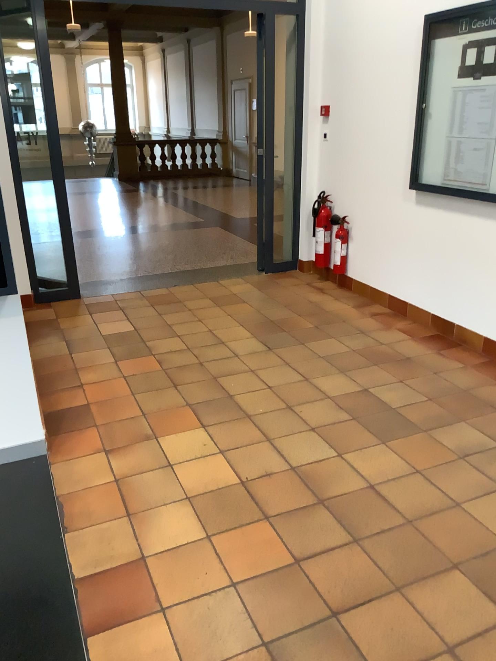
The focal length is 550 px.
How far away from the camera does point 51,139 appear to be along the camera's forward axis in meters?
4.31

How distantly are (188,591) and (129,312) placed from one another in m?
2.82

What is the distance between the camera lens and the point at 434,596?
1.83 m

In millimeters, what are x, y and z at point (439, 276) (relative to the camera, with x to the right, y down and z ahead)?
(1377, -337, 3939)

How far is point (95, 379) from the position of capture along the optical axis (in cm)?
332

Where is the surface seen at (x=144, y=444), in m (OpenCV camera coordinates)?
(-0.50, 0.59, 2.68)

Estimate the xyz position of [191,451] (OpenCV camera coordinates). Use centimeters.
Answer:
(-27, 61, 262)

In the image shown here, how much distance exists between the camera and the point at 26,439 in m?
2.57

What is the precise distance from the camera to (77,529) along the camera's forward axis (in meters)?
2.12

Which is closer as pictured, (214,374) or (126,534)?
(126,534)

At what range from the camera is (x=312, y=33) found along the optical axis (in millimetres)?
4953

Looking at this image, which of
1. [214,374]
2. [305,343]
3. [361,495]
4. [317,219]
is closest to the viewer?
[361,495]

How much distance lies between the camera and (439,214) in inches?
150

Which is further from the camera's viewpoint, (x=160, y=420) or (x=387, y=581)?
(x=160, y=420)

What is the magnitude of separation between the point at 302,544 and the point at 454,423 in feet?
4.04

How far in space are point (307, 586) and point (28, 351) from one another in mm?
2581

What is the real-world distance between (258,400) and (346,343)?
1008 millimetres

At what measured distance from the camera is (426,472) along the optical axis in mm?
2461

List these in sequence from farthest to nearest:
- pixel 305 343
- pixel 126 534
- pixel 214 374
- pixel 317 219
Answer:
1. pixel 317 219
2. pixel 305 343
3. pixel 214 374
4. pixel 126 534

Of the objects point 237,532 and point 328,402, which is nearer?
point 237,532

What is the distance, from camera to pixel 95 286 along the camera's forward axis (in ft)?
16.2

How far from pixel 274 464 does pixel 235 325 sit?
175 centimetres

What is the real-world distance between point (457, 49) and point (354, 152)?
128cm
